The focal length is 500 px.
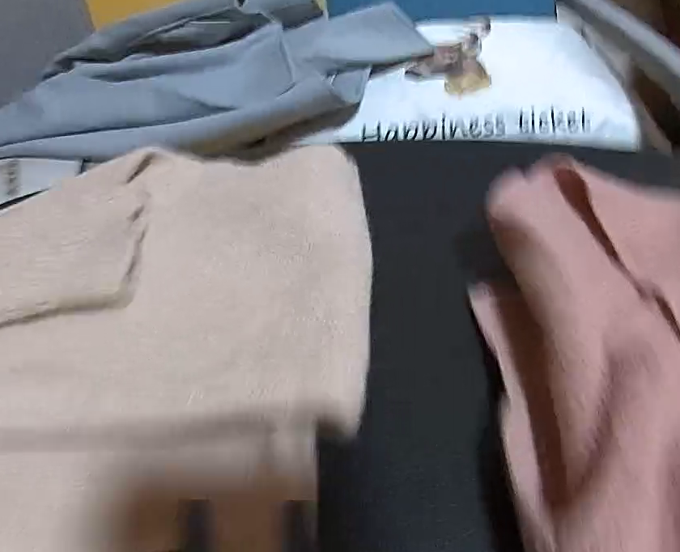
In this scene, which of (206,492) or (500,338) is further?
(500,338)

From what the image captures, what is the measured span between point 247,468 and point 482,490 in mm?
77

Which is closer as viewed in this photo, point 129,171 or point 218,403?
point 218,403

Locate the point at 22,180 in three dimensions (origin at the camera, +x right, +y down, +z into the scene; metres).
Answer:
(-0.419, -0.153, 0.578)

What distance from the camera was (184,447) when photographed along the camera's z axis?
0.15 meters

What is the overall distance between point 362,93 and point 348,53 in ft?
0.20

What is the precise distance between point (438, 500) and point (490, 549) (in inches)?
0.94

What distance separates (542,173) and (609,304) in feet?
0.27

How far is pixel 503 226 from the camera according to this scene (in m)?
0.19

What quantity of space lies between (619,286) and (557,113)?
1.420ft

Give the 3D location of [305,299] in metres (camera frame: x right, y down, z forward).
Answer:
(-0.013, 0.009, 0.187)

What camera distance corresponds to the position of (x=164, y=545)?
12.8 centimetres

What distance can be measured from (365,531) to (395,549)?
1.1cm

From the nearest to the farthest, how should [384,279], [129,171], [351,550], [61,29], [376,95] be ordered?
[351,550]
[384,279]
[129,171]
[376,95]
[61,29]

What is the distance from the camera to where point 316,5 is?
0.67 meters

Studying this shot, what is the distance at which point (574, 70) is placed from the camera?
55.7cm

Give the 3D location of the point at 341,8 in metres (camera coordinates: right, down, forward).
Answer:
(0.022, -0.419, 0.702)

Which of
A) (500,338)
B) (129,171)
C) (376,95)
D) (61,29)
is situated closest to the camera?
(500,338)

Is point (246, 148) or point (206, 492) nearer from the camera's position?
point (206, 492)

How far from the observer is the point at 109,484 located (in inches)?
5.77

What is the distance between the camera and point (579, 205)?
210 millimetres

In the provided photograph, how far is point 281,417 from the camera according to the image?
0.502ft

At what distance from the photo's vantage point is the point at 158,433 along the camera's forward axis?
0.489 ft
